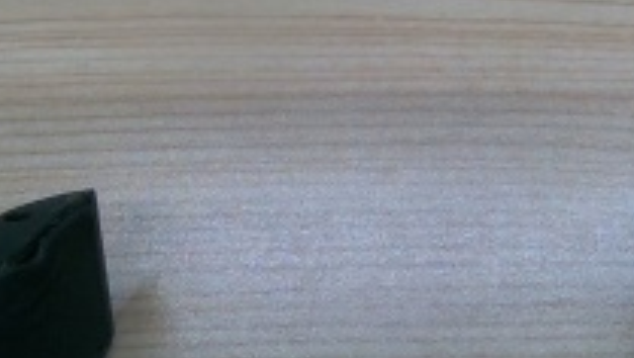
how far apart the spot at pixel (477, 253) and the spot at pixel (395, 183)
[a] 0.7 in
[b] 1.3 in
[a] 0.7 in
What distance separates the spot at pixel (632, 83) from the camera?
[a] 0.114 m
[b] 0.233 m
[a] 0.114 m
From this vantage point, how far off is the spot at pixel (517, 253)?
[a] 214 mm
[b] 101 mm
[b] 101 mm
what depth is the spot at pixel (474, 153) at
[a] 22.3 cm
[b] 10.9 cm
[b] 10.9 cm
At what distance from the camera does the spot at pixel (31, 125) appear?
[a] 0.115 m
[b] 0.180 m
[a] 0.115 m
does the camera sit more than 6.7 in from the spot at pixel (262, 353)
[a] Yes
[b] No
[b] No
